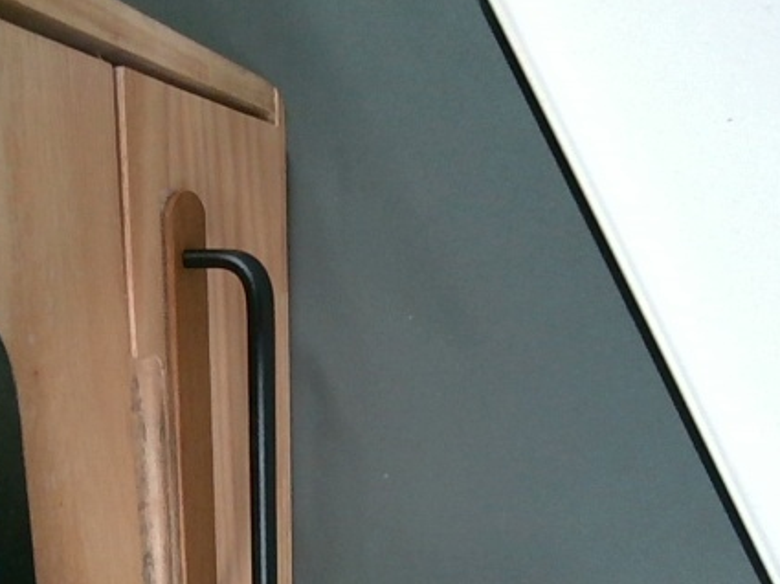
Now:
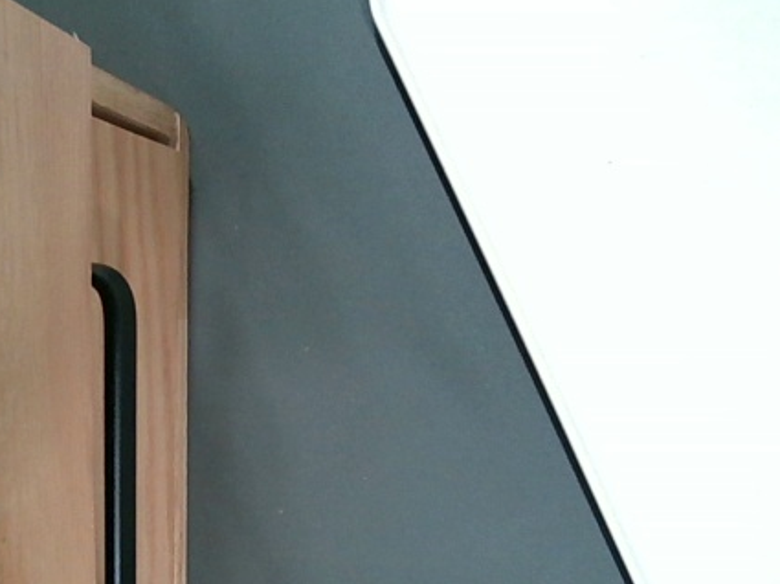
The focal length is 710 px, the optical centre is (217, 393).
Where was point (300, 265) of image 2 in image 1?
[402, 235]
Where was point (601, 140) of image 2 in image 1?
[722, 96]
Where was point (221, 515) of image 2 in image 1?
[324, 481]
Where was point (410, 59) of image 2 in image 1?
[517, 22]
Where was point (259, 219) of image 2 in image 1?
[359, 190]
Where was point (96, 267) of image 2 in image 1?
[234, 255]
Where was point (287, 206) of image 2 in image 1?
[388, 176]
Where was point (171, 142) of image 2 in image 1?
[271, 118]
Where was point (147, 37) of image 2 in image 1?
[239, 10]
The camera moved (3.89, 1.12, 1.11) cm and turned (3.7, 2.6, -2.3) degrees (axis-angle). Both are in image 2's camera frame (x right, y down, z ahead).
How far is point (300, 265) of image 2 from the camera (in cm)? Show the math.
In image 1: (402, 235)
Lens distortion: small
Without the rotation = (402, 235) rotated by (-3.7, -2.6, 2.3) degrees = (371, 291)
Disparity in x = 371 - 300 = 71 px
Pixels from centre = 371 - 217 = 154 px
Depth = (focal length × move right - pixels from centre × move ahead) / disparity = (710 × 3.89 - 154 × 1.11) / 71 = (2761.9 - 170.94) / 71 = 2590.96 / 71 = 36.5 cm
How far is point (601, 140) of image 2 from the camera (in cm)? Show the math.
In image 1: (722, 96)
Lens distortion: small
Without the rotation = (722, 96) rotated by (-3.7, -2.6, 2.3) degrees = (674, 175)
Disparity in x = 674 - 601 = 73 px
Pixels from centre = 674 - 217 = 457 px
Depth = (focal length × move right - pixels from centre × move ahead) / disparity = (710 × 3.89 - 457 × 1.11) / 73 = (2761.9 - 507.27) / 73 = 2254.63 / 73 = 30.9 cm
